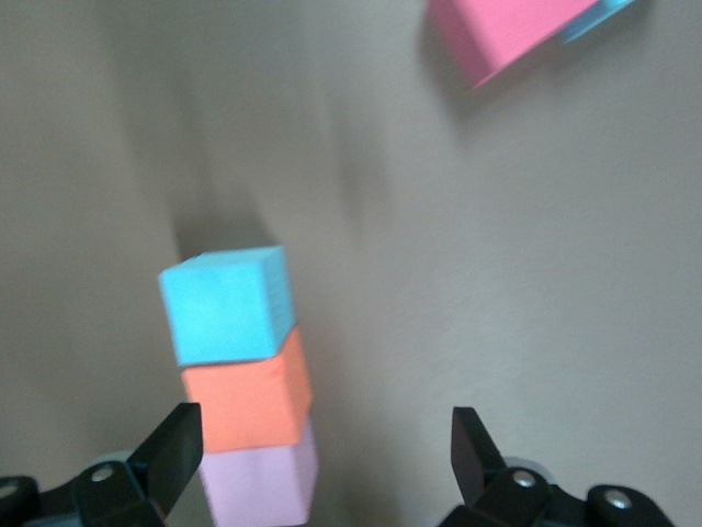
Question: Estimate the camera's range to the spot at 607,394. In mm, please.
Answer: Close to 308 mm.

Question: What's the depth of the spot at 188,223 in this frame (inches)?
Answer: I'd say 11.9 in.

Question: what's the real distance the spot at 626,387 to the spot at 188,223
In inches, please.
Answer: It's about 13.3 in.

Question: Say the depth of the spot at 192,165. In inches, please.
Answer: Maybe 11.5 in.

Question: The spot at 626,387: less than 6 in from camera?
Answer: No.

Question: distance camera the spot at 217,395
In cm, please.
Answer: 26.6 cm from the camera.

